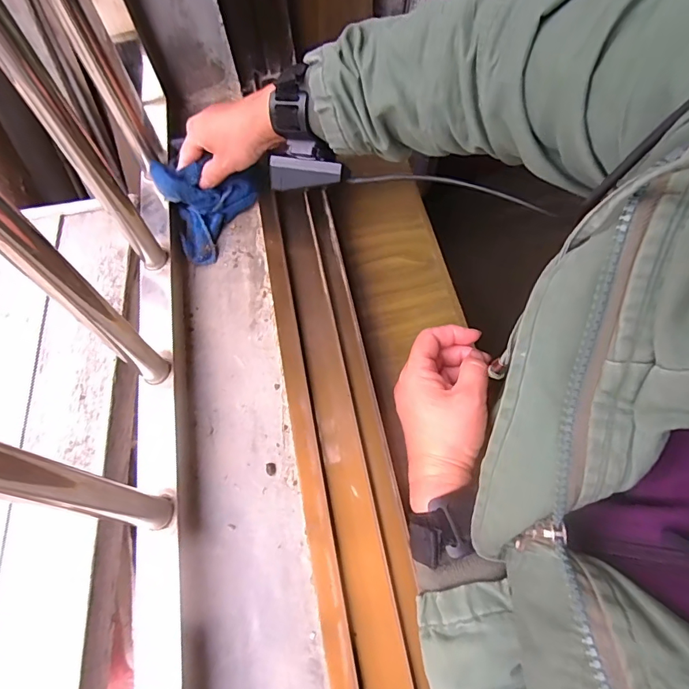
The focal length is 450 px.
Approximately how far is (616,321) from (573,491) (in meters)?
0.066

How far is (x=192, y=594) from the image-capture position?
32.9 cm

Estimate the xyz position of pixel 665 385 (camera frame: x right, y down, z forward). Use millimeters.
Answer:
(103, 13, 145)

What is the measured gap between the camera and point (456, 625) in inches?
9.65

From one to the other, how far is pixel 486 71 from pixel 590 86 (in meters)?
0.081

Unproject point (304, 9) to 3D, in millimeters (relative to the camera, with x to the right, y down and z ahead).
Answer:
(-45, -372, 502)

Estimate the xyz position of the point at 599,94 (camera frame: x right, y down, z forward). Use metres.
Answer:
(0.121, -0.119, 0.215)

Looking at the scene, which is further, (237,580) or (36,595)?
(36,595)

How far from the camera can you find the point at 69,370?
39.2 cm

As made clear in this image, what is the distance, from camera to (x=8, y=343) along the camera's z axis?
1.355ft

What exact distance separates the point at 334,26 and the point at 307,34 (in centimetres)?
3.3

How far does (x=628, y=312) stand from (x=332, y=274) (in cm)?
29.1

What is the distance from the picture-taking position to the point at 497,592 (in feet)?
0.817

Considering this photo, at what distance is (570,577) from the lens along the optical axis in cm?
16.7

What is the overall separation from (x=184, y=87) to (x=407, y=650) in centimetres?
62.1

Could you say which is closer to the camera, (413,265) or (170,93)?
(413,265)

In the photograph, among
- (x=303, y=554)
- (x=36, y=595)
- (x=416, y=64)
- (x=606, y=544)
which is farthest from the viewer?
(x=36, y=595)

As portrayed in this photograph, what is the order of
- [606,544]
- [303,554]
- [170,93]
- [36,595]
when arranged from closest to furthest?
[606,544] < [303,554] < [36,595] < [170,93]

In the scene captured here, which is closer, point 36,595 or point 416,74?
point 416,74

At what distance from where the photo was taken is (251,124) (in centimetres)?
39.3

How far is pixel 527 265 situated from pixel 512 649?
0.753 m

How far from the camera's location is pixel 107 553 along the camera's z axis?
34.7 centimetres

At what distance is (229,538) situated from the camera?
0.343 metres
